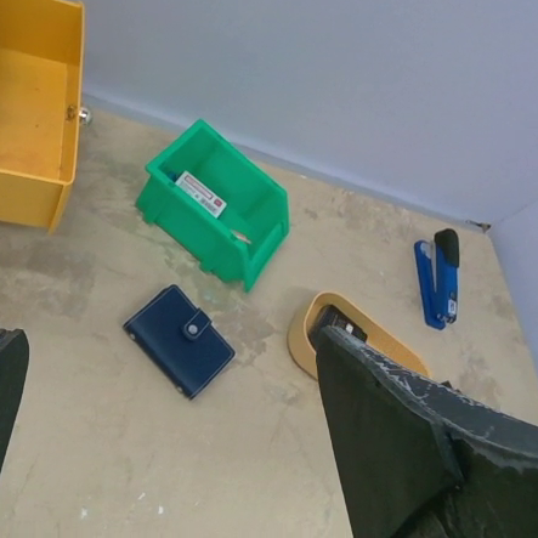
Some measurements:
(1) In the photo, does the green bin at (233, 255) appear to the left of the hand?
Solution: No.
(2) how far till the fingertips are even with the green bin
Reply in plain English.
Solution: 12.3 inches or so.
